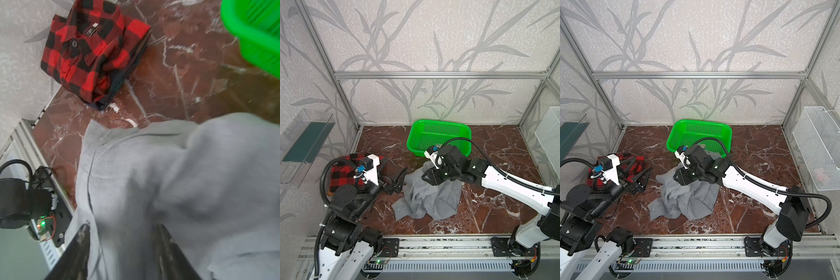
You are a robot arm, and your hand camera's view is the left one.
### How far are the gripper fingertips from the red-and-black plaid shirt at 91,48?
365 millimetres

